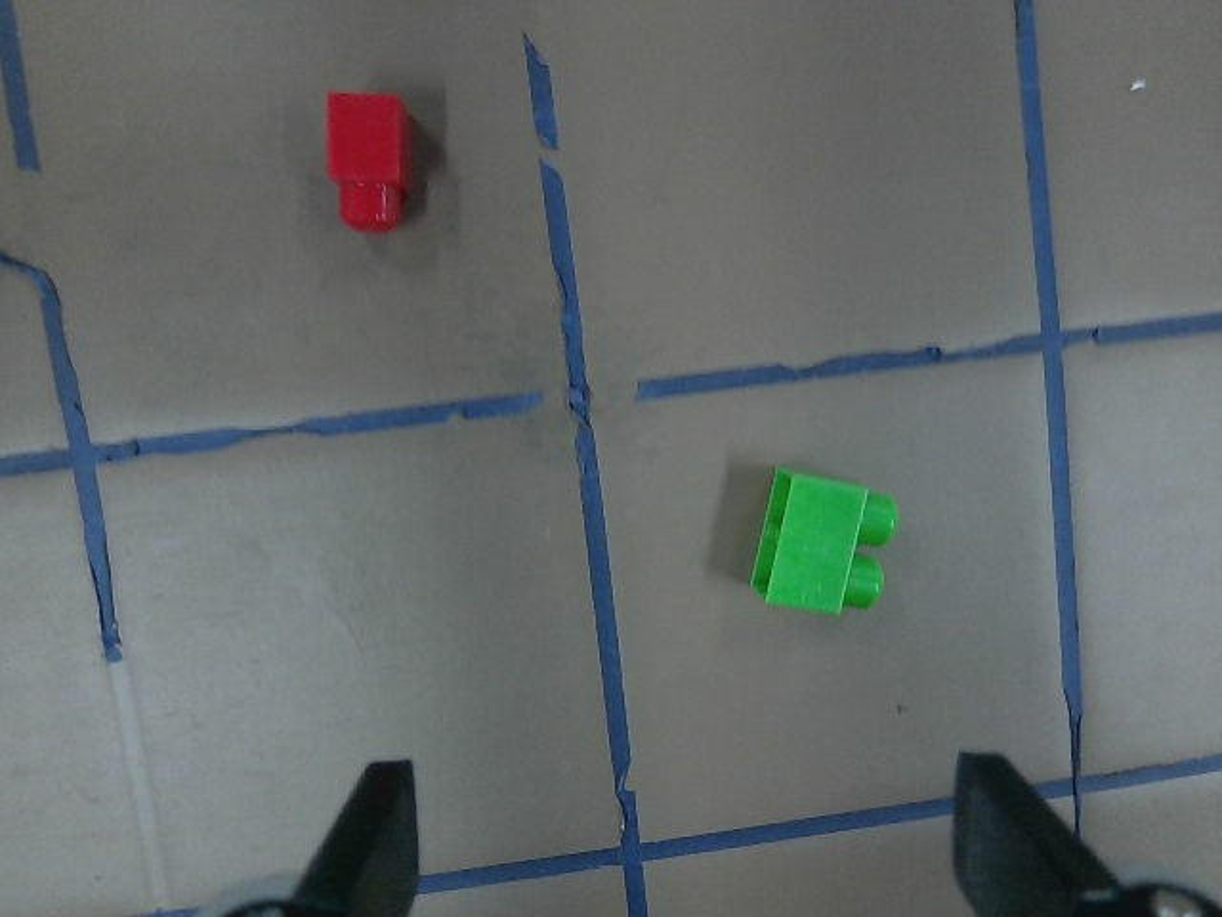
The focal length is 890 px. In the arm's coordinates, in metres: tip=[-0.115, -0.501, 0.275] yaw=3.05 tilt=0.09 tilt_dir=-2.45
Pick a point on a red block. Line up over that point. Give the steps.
Red block: pixel (367, 125)
Spot straight below the gripper: (605, 547)
Offset right in the image ≈ -0.100 m
Offset up in the image ≈ 0.194 m
Image right, in the arm's axes = (cos(yaw), sin(yaw)) = (cos(3.05), sin(3.05)) = (-0.996, 0.091)
Image up, in the arm's axes = (-sin(yaw), cos(yaw)) = (-0.091, -0.996)
Move = offset right × image right + offset up × image up = -0.100 × (-0.996, 0.091) + 0.194 × (-0.091, -0.996) = (0.082, -0.202) m
New position = tip + move = (-0.115, -0.501) + (0.082, -0.202) = (-0.033, -0.703) m
Length of the move = √(0.082² + (-0.202)²) = 0.218 m
Lined up already (within 0.02 m)? 0.218 ≥ 0.02, so no
